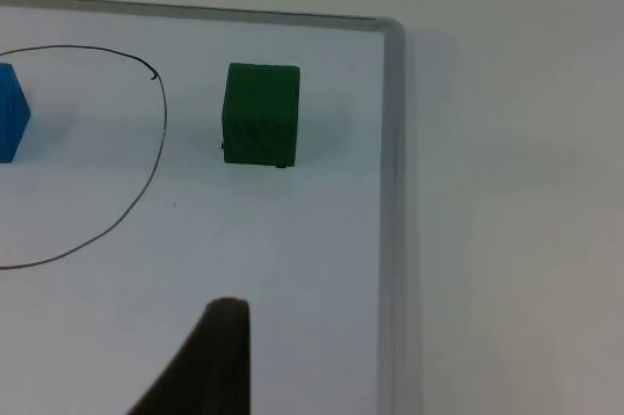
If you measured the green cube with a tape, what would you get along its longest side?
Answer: approximately 6.7 centimetres
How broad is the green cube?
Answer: approximately 4.7 centimetres
